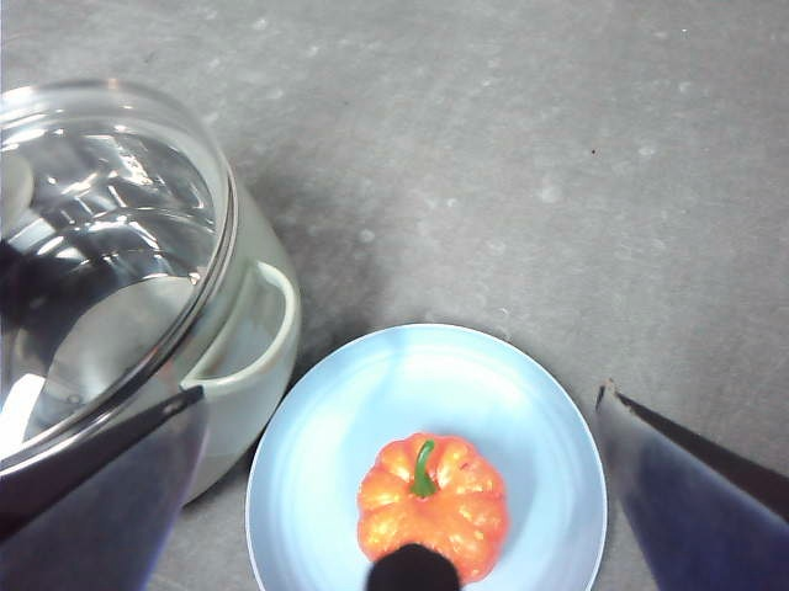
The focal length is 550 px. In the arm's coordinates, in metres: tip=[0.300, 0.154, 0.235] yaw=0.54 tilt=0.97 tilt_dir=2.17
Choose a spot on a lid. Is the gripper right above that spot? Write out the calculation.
Lid: at (118, 216)
Spot straight below the gripper: (428, 538)
Error right in the picture ~ -0.204 m
Error up in the picture ~ 0.200 m
Picture right, in the arm's axes = (cos(yaw), sin(yaw)) = (cos(0.54), sin(0.54)) = (0.858, 0.514)
Picture up, in the arm's axes = (-sin(yaw), cos(yaw)) = (-0.514, 0.858)
Move = error right * picture right + error up * picture up = -0.204 * (0.858, 0.514) + 0.200 * (-0.514, 0.858) = (-0.278, 0.067) m
Target = tip + move = (0.300, 0.154) + (-0.278, 0.067) = (0.022, 0.221) m
Distance to move = sqrt((-0.278)**2 + 0.067**2) = 0.286 m
Lined up (within 0.02 m)? 0.286 >= 0.02, so no
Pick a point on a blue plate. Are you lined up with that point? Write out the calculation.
Blue plate: at (398, 382)
Spot straight below the gripper: (428, 538)
Error right in the picture ~ -0.019 m
Error up in the picture ~ 0.104 m
Picture right, in the arm's axes = (cos(yaw), sin(yaw)) = (cos(0.54), sin(0.54)) = (0.858, 0.514)
Picture up, in the arm's axes = (-sin(yaw), cos(yaw)) = (-0.514, 0.858)
Move = error right * picture right + error up * picture up = -0.019 * (0.858, 0.514) + 0.104 * (-0.514, 0.858) = (-0.070, 0.079) m
Target = tip + move = (0.300, 0.154) + (-0.070, 0.079) = (0.230, 0.233) m
Distance to move = sqrt((-0.070)**2 + 0.079**2) = 0.106 m
Lined up (within 0.02 m)? 0.106 >= 0.02, so no
